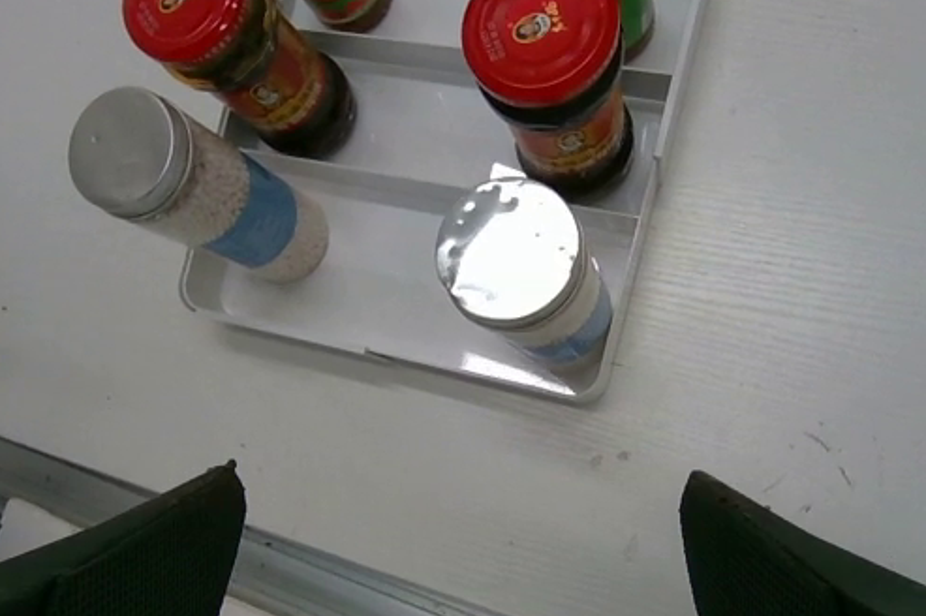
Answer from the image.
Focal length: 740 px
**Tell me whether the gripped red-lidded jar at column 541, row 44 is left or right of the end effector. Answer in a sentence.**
With the gripper as reference, the gripped red-lidded jar at column 541, row 44 sits to the right.

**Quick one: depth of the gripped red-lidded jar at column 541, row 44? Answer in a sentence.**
The gripped red-lidded jar at column 541, row 44 appears at a camera distance of 29.7 cm.

